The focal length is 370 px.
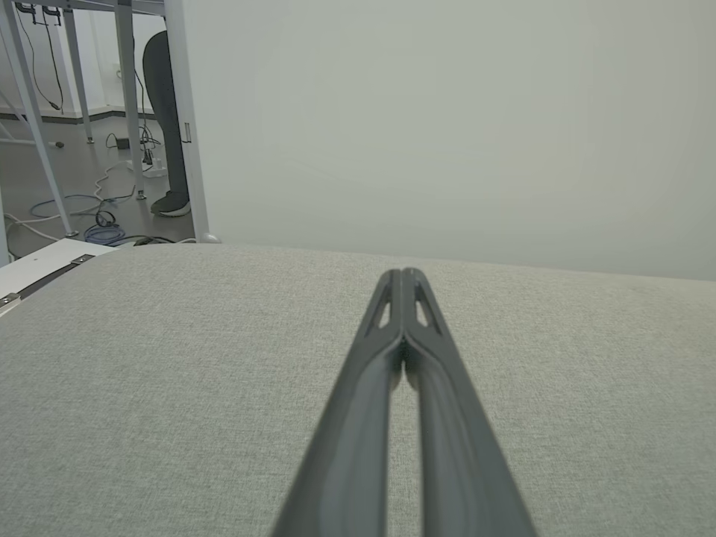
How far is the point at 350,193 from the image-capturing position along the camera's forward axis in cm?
67.9

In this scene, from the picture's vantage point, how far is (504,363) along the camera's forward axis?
30.0cm

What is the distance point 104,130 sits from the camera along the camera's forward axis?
2.484m

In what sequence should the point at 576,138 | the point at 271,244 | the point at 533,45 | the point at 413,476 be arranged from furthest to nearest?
the point at 271,244, the point at 576,138, the point at 533,45, the point at 413,476

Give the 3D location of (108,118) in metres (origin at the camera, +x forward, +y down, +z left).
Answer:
(2.779, -1.130, 1.867)

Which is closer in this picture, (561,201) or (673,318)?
(673,318)

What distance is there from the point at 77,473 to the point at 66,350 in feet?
0.403

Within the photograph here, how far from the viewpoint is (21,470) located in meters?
0.219

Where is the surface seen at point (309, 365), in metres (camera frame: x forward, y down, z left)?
(0.292, 0.075, 0.038)

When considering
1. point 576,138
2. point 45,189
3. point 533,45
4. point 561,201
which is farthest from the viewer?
point 45,189

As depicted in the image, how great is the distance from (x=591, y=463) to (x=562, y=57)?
0.578 m

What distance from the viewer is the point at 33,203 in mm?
1425

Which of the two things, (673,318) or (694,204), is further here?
(694,204)

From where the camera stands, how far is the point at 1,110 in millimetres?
2279

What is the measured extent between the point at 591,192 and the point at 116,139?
8.243 feet

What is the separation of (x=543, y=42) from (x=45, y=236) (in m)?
1.491

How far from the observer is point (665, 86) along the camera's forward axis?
53.7 cm

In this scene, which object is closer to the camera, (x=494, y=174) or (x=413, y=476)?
(x=413, y=476)

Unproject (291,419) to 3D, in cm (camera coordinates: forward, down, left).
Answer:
(25.1, 10.1, 4.4)

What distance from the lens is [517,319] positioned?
0.354 m

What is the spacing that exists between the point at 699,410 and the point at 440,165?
49.5cm

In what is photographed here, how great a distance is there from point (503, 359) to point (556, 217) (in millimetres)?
482

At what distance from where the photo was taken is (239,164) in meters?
0.670
